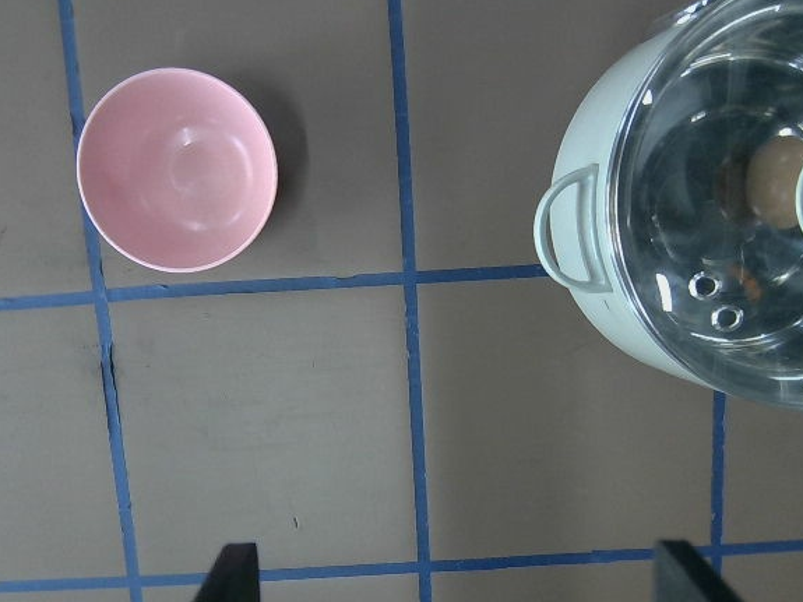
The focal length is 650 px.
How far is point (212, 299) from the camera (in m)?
0.50
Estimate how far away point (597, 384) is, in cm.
50.7
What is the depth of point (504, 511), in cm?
52.1
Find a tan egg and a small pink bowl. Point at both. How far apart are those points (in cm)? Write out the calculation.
Tan egg: pixel (775, 168), depth ~ 41.2 cm
Small pink bowl: pixel (176, 168), depth ~ 47.4 cm
Difference across the image ~ 40.5 cm
Depth difference = 47.4 - 41.2 = 6.2 cm
Straight-line distance = sqrt(difference across the image**2 + depth difference**2) = sqrt(40.5**2 + 6.2**2) = 41.0 cm
